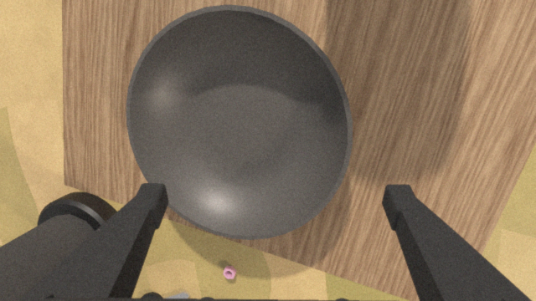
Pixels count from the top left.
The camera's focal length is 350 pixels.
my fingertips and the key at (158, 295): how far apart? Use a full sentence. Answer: Right now, the key at (158, 295) is 24.4 centimeters from the gripper tips.
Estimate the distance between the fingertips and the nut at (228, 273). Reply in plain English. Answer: Straight-line range from the fingertips to the nut at (228, 273): 18.1 centimeters.
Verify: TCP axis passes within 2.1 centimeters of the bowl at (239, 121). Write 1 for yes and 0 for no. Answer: 0
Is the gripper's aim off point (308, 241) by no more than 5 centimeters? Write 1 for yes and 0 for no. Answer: 0
